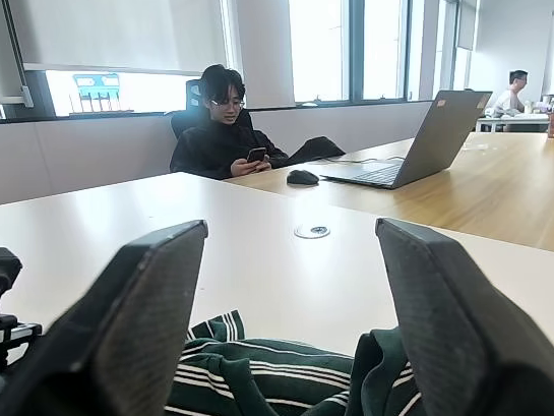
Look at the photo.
Range to point x=129, y=397 (inches)?

2.4 inches.

how far apart point x=544, y=210 and point x=532, y=203
In inches, please.

1.4 inches.

Where along the depth axis is point x=544, y=210, counting from the camera (inches)?

20.9 inches.

which is nearer, point x=185, y=277 or point x=54, y=254

Point x=185, y=277.

Camera distance of point x=266, y=300 (inches)?

12.9 inches.

